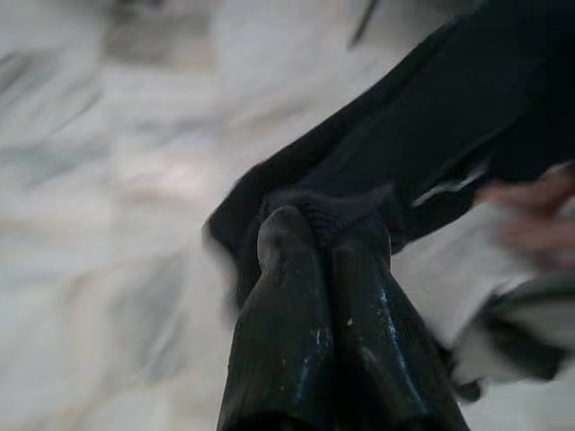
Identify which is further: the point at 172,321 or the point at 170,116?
the point at 170,116

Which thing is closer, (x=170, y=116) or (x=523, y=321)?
(x=523, y=321)

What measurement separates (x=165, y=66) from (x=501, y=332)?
91.7 centimetres

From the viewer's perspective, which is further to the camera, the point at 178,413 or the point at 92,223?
the point at 92,223

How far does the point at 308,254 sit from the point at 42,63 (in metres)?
1.105

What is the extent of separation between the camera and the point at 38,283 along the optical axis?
737 mm

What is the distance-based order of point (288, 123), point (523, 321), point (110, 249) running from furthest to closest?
point (288, 123)
point (110, 249)
point (523, 321)

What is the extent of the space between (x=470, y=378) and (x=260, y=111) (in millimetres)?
706

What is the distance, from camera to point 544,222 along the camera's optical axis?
81.6 cm

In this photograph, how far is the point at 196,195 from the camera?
804mm

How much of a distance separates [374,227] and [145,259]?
74.1 cm

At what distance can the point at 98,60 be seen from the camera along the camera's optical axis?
915 mm

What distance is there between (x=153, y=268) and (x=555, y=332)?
0.666m

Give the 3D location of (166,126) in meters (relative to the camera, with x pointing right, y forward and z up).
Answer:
(-0.284, 0.857, 0.218)

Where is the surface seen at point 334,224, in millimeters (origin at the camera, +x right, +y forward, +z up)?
(12, 88, -2)

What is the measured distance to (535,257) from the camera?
83.9 centimetres

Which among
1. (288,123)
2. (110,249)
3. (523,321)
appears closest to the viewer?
(523,321)

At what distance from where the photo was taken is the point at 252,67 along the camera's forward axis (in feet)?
3.098

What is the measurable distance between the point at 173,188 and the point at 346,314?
79.5 centimetres

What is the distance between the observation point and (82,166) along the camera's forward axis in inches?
32.08

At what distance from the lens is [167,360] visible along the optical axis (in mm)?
664

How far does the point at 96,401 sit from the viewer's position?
626 millimetres

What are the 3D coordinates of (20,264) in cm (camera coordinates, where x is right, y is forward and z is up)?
(-55.7, 75.4, -9.8)
